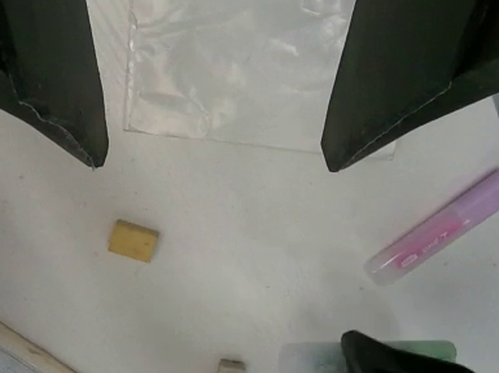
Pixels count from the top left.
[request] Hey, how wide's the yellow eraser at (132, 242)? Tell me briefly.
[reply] Something like 3.3 centimeters.
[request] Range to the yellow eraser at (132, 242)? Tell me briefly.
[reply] The camera is 36.3 centimeters from the yellow eraser at (132, 242).
